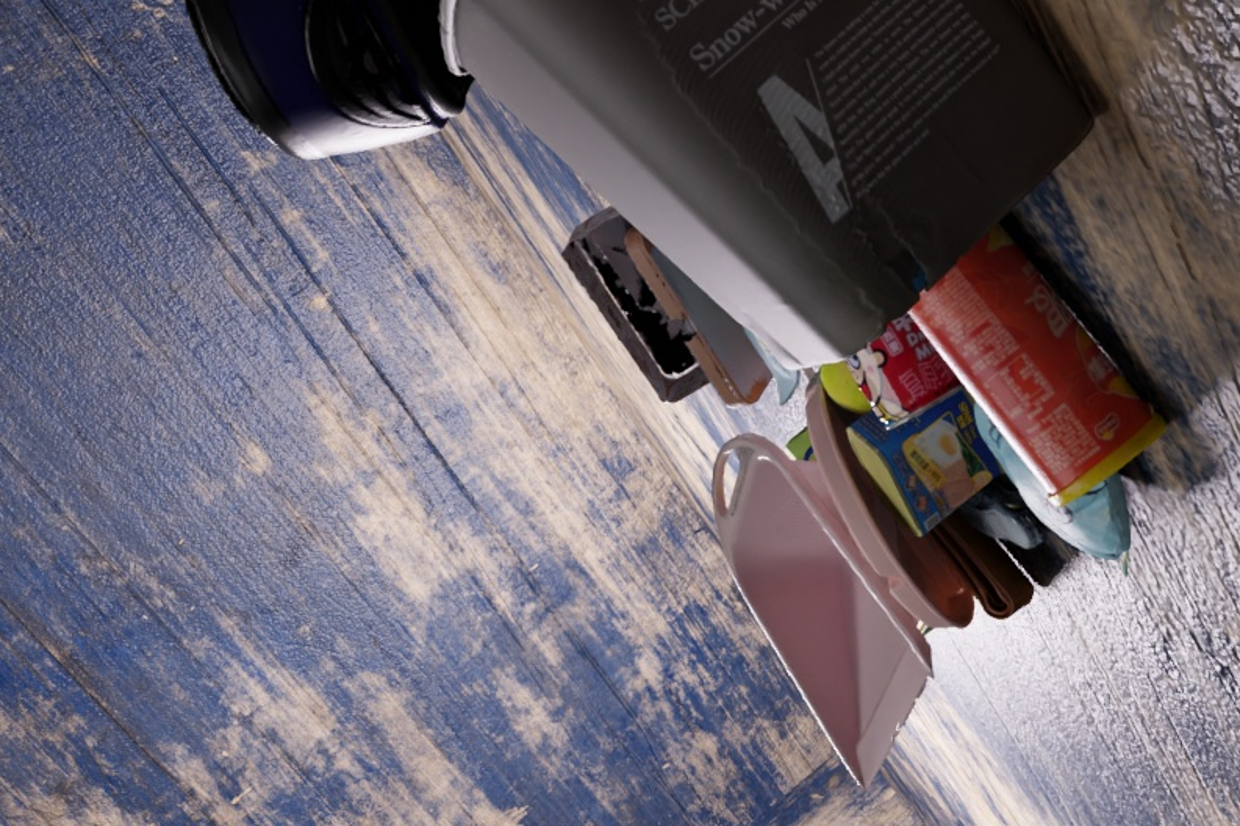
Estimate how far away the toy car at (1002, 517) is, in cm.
105.4
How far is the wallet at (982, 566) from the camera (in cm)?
111.2
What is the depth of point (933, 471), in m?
0.97
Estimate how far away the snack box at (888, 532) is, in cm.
137.4
